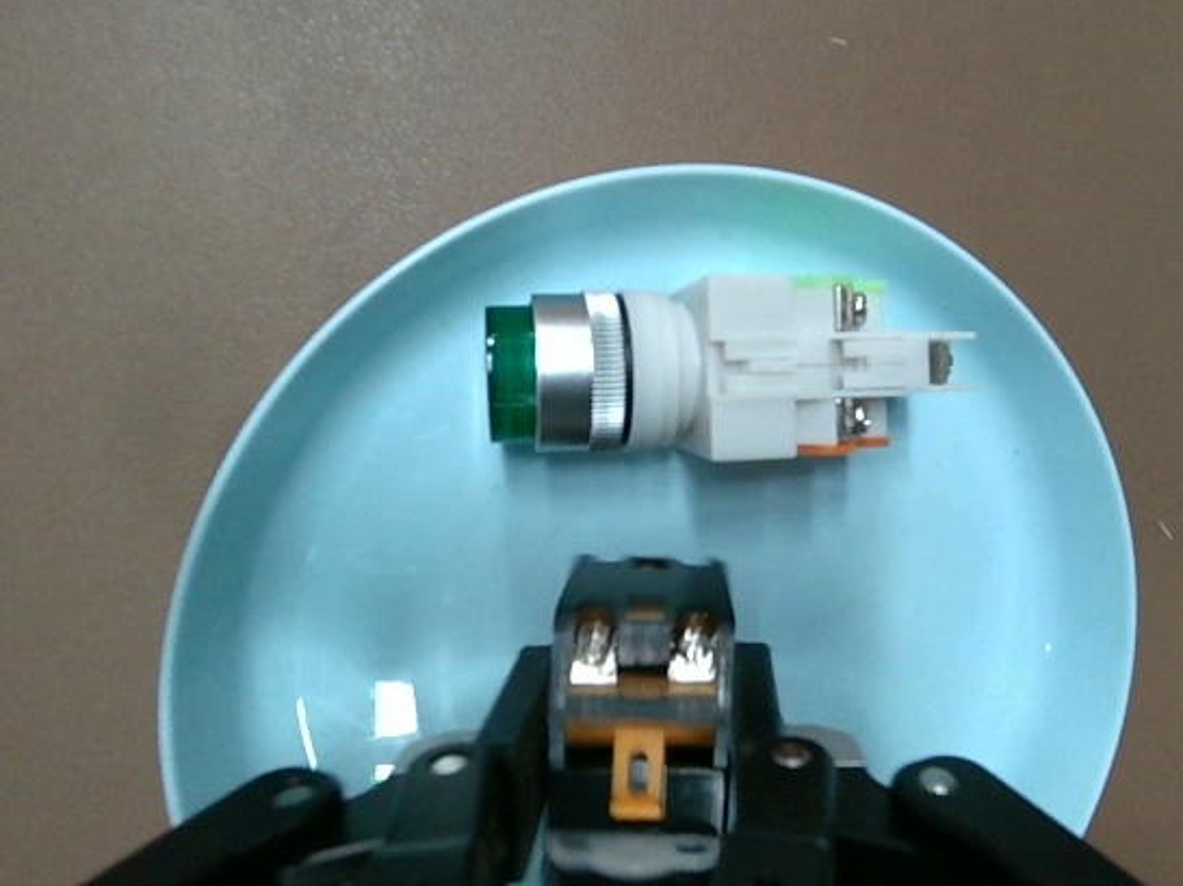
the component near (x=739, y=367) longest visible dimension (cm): 7.9
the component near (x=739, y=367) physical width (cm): 3.0
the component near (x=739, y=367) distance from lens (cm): 13.7
